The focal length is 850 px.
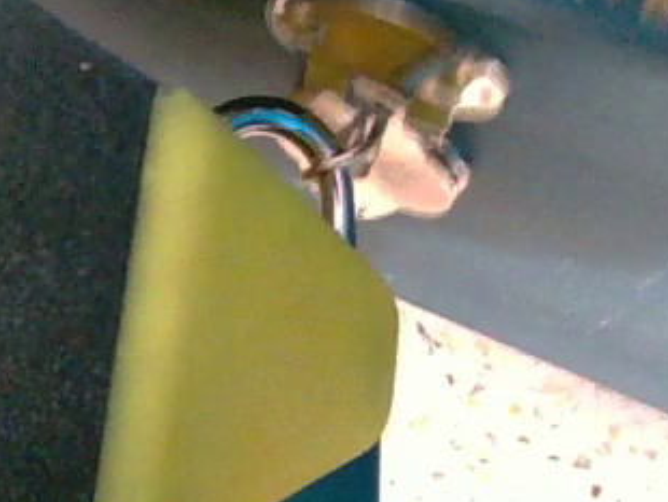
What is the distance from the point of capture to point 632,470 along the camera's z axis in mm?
162

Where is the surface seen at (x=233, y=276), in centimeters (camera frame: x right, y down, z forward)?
(-0.7, 0.2, 6.1)

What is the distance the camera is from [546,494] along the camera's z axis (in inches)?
6.41

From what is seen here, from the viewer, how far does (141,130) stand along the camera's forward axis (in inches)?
2.19

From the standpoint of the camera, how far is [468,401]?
6.56 inches

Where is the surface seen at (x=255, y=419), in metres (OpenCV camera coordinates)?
(-0.006, 0.013, 0.065)

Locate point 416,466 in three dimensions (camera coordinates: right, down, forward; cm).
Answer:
(1.6, 4.2, 16.6)

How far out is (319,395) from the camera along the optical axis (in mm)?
74

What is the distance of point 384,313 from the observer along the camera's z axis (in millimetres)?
84

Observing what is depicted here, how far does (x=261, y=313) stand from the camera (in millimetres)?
64

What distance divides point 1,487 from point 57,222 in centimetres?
1.8

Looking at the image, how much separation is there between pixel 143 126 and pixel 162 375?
0.02m

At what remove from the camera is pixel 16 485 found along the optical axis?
5.2 centimetres

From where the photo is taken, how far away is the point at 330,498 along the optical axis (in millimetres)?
84
